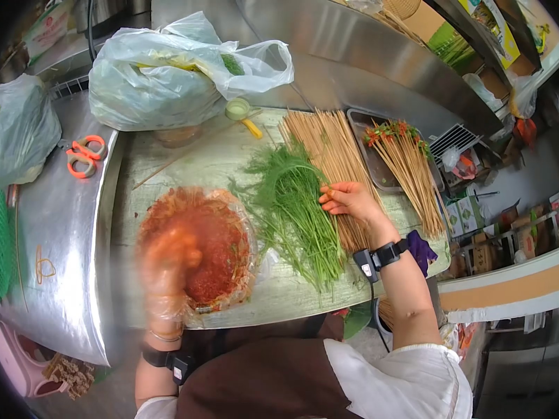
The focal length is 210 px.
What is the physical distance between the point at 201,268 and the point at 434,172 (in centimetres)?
79.8

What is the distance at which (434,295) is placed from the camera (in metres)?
1.08

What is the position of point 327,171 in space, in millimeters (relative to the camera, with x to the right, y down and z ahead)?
(119, -93, 511)

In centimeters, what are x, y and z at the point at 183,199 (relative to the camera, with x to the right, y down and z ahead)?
(-17.0, -1.7, 35.4)

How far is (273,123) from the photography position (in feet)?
1.77

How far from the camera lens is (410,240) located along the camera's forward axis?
50.8 centimetres

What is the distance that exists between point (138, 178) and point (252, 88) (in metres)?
0.31

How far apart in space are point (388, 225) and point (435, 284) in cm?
124.0

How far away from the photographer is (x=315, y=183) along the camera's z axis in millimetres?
476

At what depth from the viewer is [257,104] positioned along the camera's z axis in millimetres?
546

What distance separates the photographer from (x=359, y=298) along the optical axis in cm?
43.9

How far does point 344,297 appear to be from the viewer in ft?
1.40

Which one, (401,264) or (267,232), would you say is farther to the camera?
(267,232)

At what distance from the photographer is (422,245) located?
0.49m

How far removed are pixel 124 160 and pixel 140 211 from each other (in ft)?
0.46

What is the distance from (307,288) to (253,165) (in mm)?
291

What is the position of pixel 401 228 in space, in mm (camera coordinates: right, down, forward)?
(351, 55, 543)

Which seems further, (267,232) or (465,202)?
(465,202)

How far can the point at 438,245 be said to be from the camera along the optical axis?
564mm

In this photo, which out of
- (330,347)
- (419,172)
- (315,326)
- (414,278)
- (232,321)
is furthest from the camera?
(419,172)

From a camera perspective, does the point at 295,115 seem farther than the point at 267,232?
Yes

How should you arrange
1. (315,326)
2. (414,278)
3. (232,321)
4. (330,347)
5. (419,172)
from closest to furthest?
(330,347), (414,278), (232,321), (315,326), (419,172)

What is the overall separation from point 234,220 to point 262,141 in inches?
9.07
